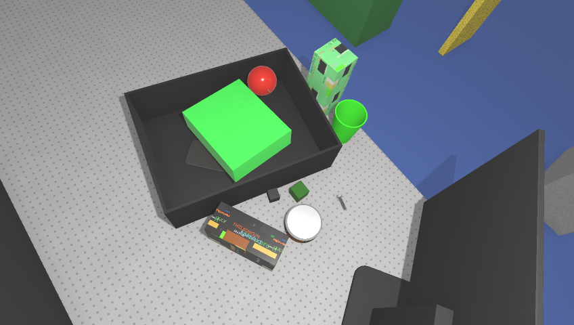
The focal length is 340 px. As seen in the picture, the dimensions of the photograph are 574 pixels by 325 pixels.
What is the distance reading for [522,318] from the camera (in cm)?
35.9

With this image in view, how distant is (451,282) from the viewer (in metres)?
0.516

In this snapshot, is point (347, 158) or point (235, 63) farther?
point (347, 158)

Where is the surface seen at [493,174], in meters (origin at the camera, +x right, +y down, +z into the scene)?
(0.310, 0.018, 0.509)

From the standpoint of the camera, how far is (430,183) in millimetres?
1680

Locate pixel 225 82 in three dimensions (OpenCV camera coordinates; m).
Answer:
(-0.158, -0.203, 0.865)

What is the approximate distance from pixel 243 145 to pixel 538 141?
20.71 inches

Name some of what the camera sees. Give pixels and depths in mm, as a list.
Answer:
- can [302, 223]: 761 mm
- cup [348, 117]: 880 mm
- cube [273, 195]: 792 mm
- box [330, 74]: 756 mm

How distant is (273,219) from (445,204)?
0.369 m

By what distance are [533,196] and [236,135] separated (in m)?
0.553

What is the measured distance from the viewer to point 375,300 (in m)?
0.734

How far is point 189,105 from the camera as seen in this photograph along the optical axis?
0.884 m

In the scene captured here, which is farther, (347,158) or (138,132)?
(347,158)

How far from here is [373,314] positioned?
0.710 metres

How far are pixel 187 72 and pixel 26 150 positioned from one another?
16.78 inches

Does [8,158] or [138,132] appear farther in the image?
[8,158]

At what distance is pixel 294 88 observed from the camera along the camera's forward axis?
2.905 ft

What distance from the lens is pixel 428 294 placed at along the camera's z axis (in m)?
0.572
